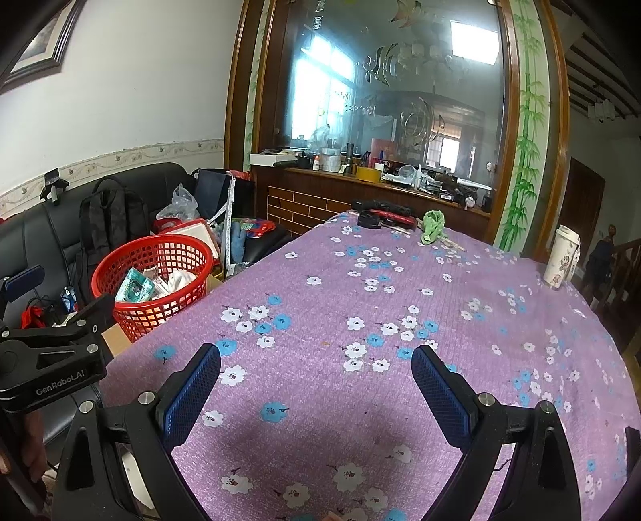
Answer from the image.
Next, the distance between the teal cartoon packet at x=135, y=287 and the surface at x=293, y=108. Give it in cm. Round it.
It's about 133 cm.
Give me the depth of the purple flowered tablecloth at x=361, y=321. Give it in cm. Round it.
Around 32 cm.
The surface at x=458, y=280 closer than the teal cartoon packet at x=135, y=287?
no
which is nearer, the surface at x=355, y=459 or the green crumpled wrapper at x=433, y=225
The surface at x=355, y=459 is closer.
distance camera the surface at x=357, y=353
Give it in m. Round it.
Its depth is about 0.27 m.
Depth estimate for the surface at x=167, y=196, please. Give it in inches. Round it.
That's 42 in.
